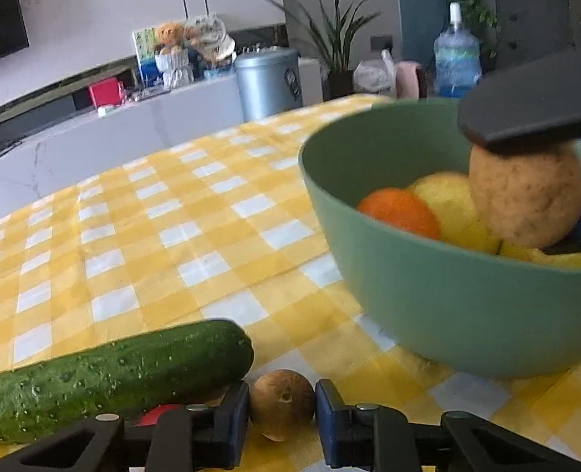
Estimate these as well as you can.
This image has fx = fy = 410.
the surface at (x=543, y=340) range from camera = 116 mm.
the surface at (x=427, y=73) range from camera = 2327 mm.
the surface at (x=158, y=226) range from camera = 322 mm.
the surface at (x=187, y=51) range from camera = 1633 mm.
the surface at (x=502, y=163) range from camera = 66 mm.
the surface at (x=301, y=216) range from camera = 302 mm.
